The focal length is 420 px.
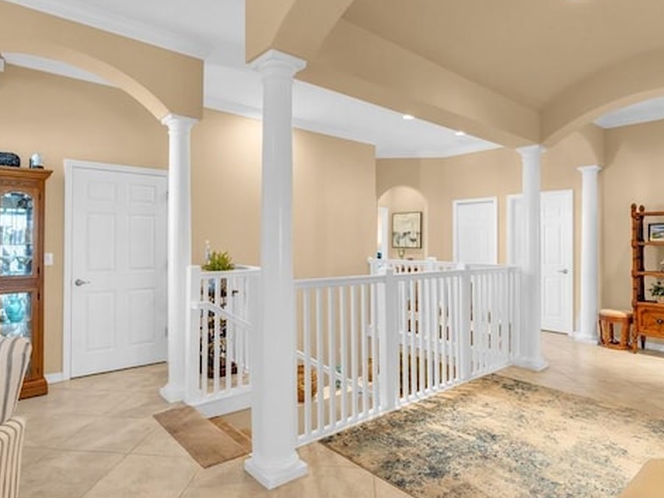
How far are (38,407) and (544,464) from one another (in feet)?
11.7

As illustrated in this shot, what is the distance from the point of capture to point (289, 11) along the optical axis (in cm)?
196

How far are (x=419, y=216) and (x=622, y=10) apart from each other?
5.65 meters

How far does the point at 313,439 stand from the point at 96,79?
373cm

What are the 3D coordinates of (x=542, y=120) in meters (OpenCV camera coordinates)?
(2.17, -1.34, 4.39)

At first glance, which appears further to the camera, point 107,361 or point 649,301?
point 649,301

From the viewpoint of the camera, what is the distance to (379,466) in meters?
2.44

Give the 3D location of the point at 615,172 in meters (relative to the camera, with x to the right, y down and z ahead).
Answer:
(3.68, -1.00, 5.60)

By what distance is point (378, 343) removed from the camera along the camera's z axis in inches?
131

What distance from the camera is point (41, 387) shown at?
11.1 ft

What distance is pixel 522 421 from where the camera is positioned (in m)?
3.09

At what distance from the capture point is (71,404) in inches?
128

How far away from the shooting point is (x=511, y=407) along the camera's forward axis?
335 centimetres

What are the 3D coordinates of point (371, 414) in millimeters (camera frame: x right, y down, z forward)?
(279, 1188, 3069)

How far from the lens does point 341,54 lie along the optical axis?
8.86ft

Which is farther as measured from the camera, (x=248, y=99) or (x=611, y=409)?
(x=248, y=99)

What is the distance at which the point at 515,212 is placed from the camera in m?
6.54

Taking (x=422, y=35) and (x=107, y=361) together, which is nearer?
(x=422, y=35)

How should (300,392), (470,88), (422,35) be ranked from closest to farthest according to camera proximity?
(422,35)
(470,88)
(300,392)

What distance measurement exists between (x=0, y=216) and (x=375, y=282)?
307cm

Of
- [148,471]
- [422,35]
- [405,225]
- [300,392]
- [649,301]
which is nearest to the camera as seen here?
[148,471]

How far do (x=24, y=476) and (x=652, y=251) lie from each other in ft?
21.3

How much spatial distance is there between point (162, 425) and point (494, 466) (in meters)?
2.16
